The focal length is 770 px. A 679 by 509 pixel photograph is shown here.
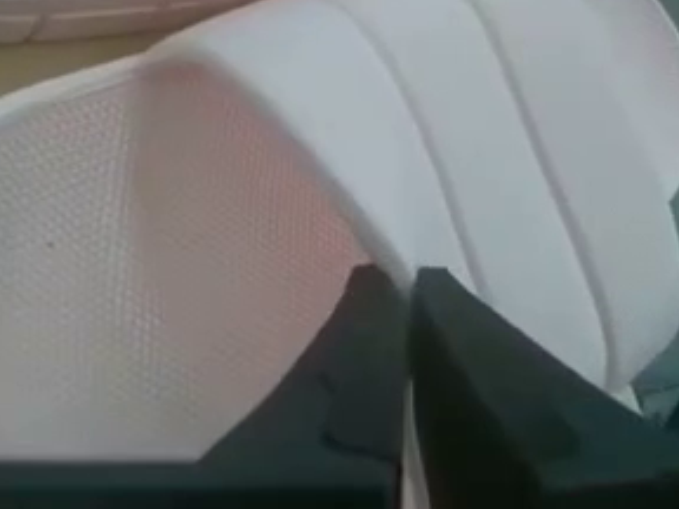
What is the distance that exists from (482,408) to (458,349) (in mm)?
10

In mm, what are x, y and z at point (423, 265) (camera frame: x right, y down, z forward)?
(12, 1, 109)

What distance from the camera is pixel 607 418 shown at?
0.218 ft

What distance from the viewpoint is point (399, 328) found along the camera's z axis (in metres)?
0.089

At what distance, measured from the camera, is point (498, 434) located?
0.065 metres

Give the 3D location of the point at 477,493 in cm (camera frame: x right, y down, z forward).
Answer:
(1.2, 2.1, 7.2)

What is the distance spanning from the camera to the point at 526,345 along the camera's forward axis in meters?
0.080

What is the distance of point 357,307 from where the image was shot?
0.292 ft

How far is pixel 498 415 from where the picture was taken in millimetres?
66

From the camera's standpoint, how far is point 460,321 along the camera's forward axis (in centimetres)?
8.4

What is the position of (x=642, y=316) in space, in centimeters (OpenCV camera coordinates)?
(5.1, 1.0, 13.3)

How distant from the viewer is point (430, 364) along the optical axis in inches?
3.36

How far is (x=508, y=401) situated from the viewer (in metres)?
0.068

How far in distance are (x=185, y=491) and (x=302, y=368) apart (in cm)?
3.8
